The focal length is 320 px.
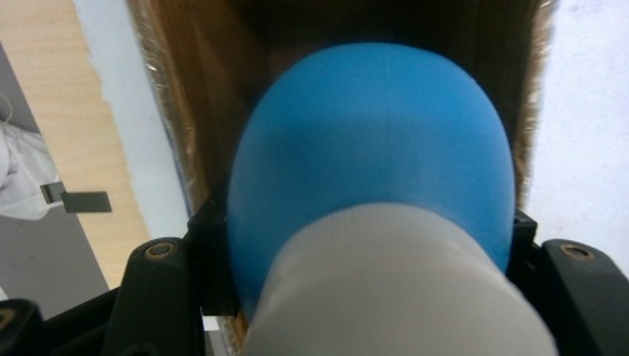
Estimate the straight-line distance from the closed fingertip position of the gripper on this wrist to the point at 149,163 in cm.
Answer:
21.9

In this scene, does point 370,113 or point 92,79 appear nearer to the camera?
point 370,113

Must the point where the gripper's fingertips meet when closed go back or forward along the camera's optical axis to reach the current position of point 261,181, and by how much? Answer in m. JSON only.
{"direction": "back", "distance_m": 0.029}

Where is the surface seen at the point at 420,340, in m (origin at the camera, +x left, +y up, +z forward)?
(-0.016, -0.024, 0.047)

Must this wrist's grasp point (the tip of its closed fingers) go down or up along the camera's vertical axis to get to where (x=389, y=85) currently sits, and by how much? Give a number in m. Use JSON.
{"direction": "up", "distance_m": 0.030}

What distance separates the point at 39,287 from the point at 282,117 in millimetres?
1546

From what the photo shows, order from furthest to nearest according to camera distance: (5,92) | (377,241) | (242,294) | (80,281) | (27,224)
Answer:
(80,281) → (27,224) → (5,92) → (242,294) → (377,241)

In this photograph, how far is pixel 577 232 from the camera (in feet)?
0.907

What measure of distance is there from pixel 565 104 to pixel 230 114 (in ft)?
0.813

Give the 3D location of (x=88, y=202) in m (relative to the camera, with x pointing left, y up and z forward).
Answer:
(0.217, -0.023, 0.306)

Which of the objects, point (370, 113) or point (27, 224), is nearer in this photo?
point (370, 113)

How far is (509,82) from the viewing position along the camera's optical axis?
0.086 metres

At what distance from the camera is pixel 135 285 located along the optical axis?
7.3 centimetres

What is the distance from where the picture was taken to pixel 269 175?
0.084 metres

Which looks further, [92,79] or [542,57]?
[92,79]

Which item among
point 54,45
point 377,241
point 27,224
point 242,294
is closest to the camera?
point 377,241

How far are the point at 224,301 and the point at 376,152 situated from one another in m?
0.063

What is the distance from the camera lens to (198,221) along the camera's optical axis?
91 mm

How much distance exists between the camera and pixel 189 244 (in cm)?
9.3

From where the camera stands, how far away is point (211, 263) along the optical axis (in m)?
0.094

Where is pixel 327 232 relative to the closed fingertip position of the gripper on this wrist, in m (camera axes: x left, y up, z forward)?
(0.007, -0.004, -0.045)

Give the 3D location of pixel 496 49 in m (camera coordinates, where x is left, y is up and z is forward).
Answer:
(-0.050, 0.036, 0.088)

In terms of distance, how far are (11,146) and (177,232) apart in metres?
1.026

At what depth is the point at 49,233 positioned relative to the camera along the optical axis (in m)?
1.098

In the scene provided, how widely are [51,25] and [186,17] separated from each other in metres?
0.233

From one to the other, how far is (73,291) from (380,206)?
4.880 feet

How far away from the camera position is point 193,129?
9.6 cm
